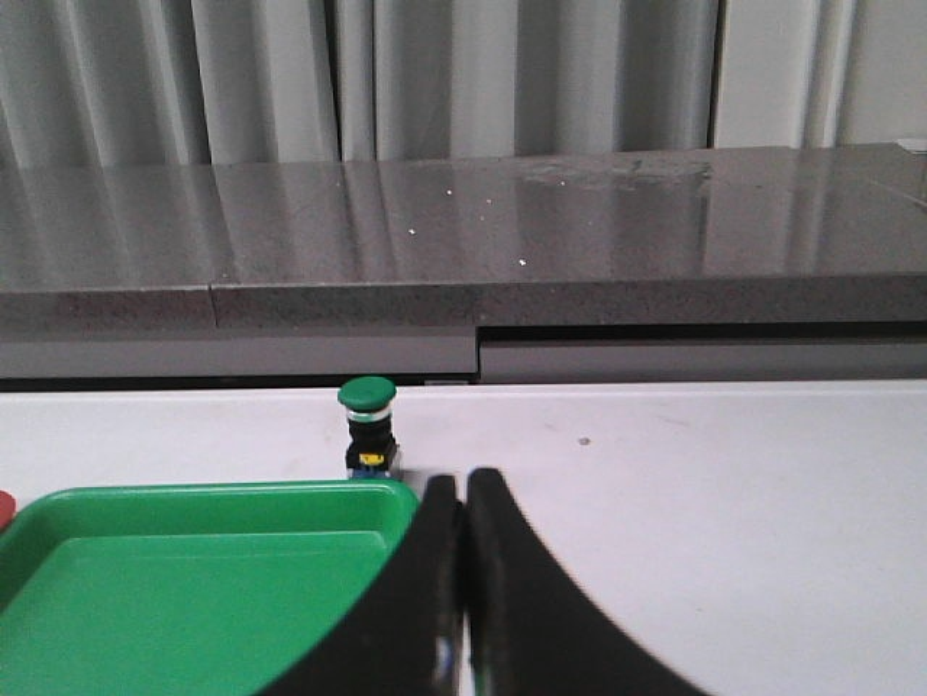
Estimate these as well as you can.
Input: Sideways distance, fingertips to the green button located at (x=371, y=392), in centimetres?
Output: left by 6.2
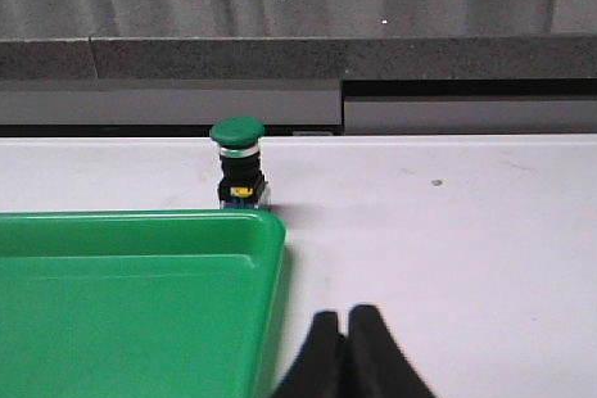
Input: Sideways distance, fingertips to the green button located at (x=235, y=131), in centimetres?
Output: left by 7.8
